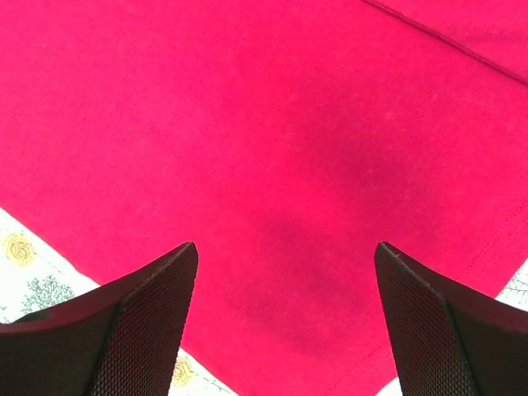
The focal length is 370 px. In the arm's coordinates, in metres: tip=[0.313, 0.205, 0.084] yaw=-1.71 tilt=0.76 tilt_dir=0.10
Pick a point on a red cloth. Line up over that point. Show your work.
Red cloth: at (276, 124)
Where the gripper would land: (312, 219)
Gap right in the image: about -0.021 m
Gap up in the image: about 0.055 m
Image right, in the arm's axes = (cos(yaw), sin(yaw)) = (cos(-1.71), sin(-1.71)) = (-0.139, -0.990)
Image up, in the arm's axes = (-sin(yaw), cos(yaw)) = (0.990, -0.139)
Move = gap right * image right + gap up * image up = -0.021 * (-0.139, -0.990) + 0.055 * (0.990, -0.139) = (0.057, 0.013) m
New position = tip + move = (0.313, 0.205) + (0.057, 0.013) = (0.370, 0.218) m
Distance to move = sqrt(0.057^2 + 0.013^2) = 0.058 m
Lined up before moving (within 0.02 m)? 0.058 >= 0.02, so no
